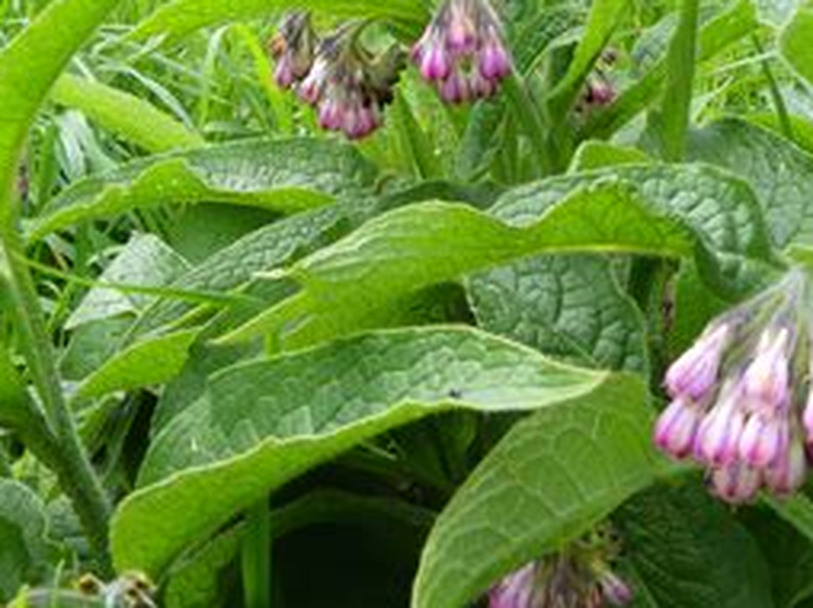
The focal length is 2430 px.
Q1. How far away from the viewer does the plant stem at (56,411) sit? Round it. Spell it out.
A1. sixty centimetres

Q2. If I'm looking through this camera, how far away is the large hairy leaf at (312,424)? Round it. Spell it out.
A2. fifty-four centimetres

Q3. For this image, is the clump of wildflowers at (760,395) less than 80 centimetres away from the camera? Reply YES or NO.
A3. YES

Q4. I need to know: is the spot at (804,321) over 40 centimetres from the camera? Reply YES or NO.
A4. YES

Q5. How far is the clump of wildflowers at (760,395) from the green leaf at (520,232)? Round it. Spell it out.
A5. six centimetres

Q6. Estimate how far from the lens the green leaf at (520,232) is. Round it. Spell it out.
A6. fifty-two centimetres

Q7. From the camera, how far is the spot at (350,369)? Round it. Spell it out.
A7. fifty-four centimetres

